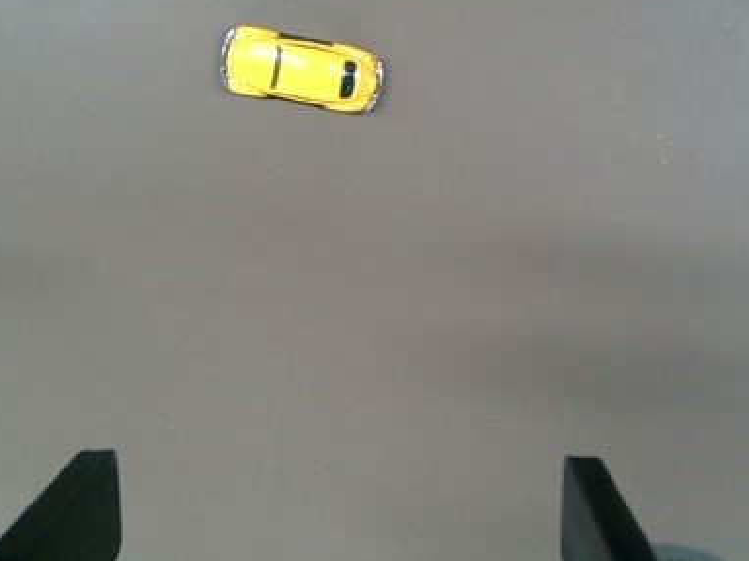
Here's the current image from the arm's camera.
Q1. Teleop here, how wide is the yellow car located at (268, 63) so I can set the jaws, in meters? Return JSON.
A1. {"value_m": 0.043}

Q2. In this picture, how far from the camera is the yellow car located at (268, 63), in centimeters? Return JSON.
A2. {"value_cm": 51.2}

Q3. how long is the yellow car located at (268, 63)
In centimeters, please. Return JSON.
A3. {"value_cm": 11.2}

